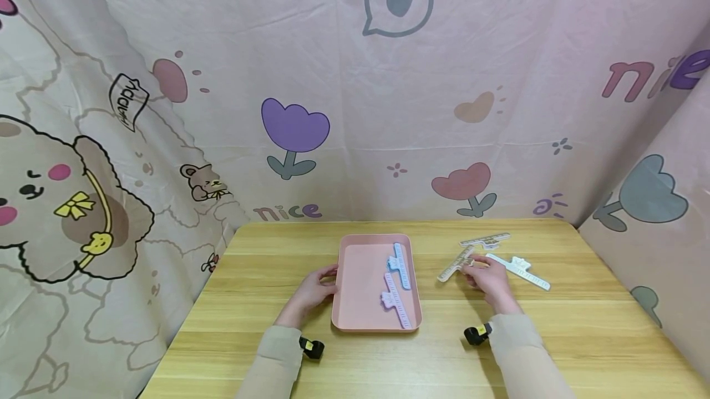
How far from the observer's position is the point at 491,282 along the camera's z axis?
497 mm

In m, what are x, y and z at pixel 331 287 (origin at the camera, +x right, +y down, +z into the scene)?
(-0.065, 0.214, 0.552)

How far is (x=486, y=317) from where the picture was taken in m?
0.549

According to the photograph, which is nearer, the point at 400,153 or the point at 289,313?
the point at 289,313

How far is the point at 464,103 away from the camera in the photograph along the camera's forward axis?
1.677 feet

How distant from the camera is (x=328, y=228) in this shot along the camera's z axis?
77.8cm

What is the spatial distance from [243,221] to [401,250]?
19.27 inches

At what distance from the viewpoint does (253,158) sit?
2.016 ft

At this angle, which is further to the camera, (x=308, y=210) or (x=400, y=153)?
(x=308, y=210)

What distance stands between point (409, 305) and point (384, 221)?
0.294 metres

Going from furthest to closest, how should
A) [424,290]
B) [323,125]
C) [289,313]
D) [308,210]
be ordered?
[308,210]
[424,290]
[323,125]
[289,313]

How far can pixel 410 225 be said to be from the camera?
0.780 metres

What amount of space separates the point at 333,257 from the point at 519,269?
1.523ft

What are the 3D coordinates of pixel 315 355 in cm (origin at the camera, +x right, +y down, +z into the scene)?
(-8.5, 32.0, 47.1)

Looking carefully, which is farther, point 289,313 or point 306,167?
point 306,167

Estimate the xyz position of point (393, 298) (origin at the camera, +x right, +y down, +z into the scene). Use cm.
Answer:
(7.1, 25.0, 57.8)

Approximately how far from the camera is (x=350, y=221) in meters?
0.799

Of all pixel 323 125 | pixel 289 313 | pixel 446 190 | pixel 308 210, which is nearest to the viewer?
pixel 289 313

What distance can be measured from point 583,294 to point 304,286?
61.5 centimetres

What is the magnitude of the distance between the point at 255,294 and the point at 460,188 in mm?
596

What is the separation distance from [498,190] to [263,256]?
673 millimetres

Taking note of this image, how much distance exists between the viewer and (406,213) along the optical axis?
77.5 cm

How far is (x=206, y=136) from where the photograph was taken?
55.2 cm
